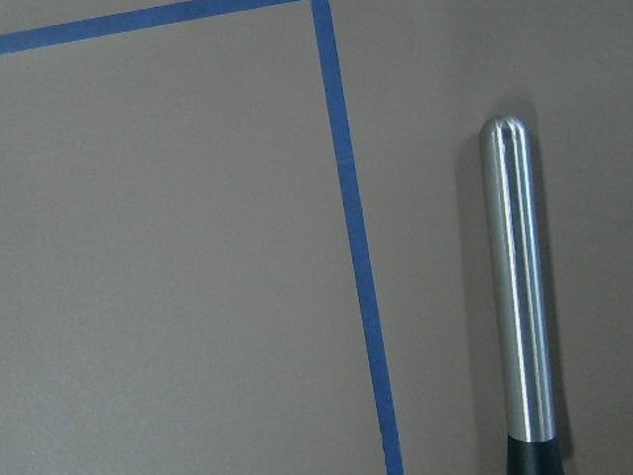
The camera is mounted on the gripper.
distance from camera to point [292, 372]? Use a full sentence. Relative to the camera, point [292, 372] sits at a depth of 35.1 centimetres.
Guess how far the point at [520, 313] is from the lens. Use a full sentence. The estimated depth of the point at [520, 313] from the camera is 33.3 centimetres.
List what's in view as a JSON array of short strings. ["metal rod with rounded tip and black end", "blue lines", "grey surface"]
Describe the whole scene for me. A shiny metal rod with a rounded tip lies on a plain grey surface, with its black end running out of the bottom of the frame. Two blue lines mark the surface, one running down the middle and one across the top left.
What is the distance between the camera and point [141, 191]? Use a full sentence. The camera sees point [141, 191] at a depth of 33.4 centimetres.
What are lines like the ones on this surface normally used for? Lines like these are normally used to mark out areas or boundaries on a surface.
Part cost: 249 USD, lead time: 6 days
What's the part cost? The part cost is 249 USD.
